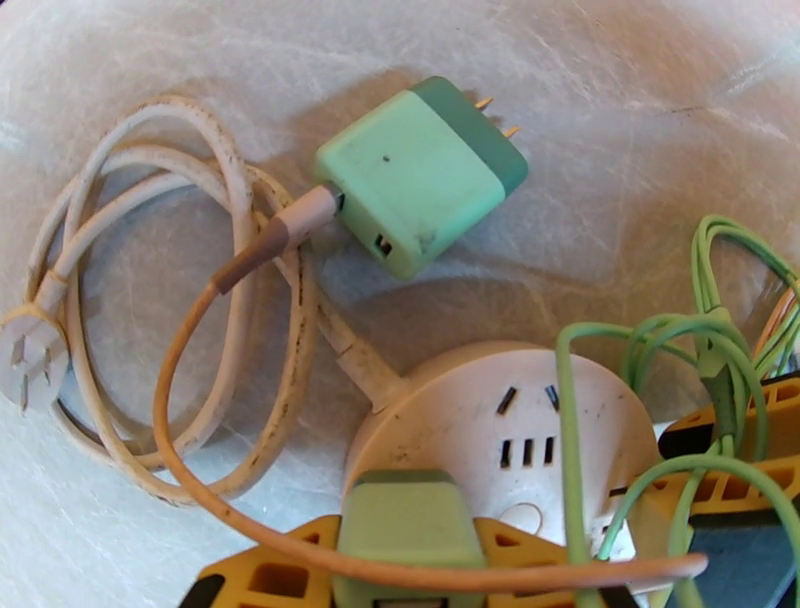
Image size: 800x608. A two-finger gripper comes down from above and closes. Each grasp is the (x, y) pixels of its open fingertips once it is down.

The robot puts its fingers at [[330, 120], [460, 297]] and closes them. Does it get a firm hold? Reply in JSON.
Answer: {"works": true}

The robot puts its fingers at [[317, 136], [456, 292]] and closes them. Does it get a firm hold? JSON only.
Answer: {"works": true}

